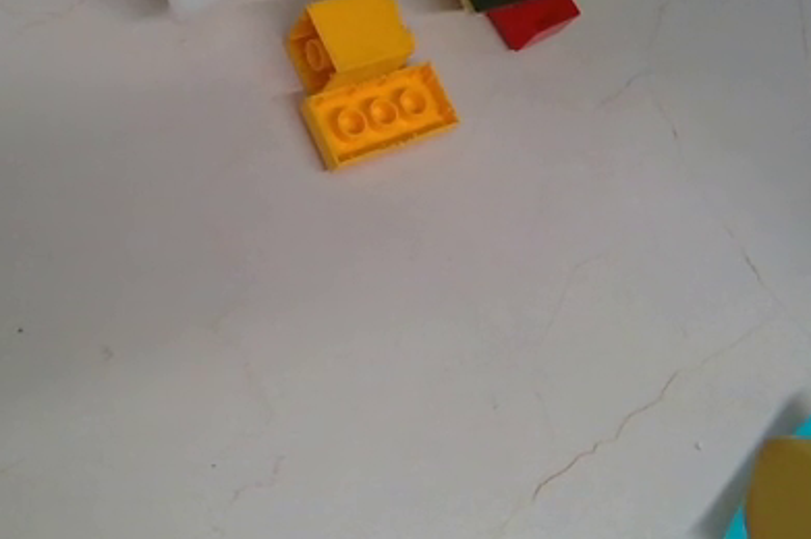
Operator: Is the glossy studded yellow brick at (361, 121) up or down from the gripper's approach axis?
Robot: Down.
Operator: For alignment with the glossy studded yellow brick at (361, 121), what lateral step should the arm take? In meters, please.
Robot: Right by 0.012 m.
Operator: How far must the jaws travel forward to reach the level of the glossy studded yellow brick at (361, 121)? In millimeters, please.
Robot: 246 mm.
